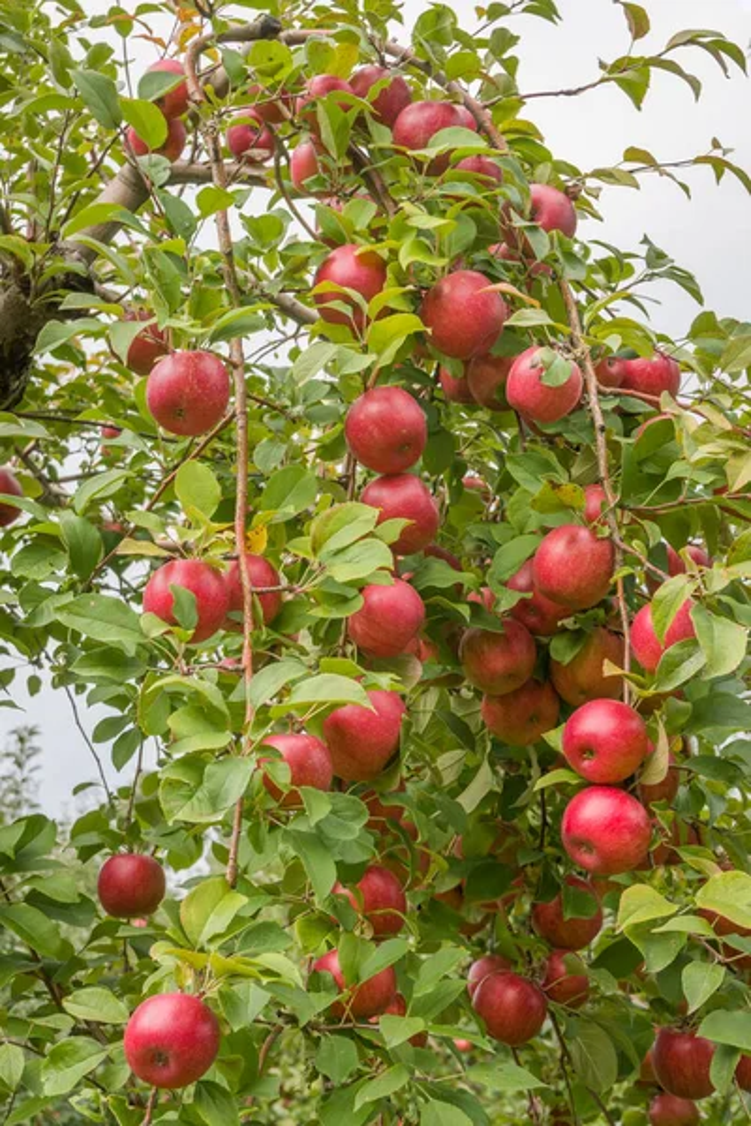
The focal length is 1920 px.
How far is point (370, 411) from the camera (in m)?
1.852
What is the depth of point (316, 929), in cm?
175.2
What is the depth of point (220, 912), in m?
1.478
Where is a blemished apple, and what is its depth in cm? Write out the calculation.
Position in the image: (171, 1040)
Edge pixels: (141, 1080), (201, 1001)
Span in pixels = √((201 - 141)² + (1080 - 1001)²) = 99 px
Actual span ≈ 7.5 cm
Depth = focal length × actual span / span in pixels = 1920 × 7.5 / 99 = 145.5 cm
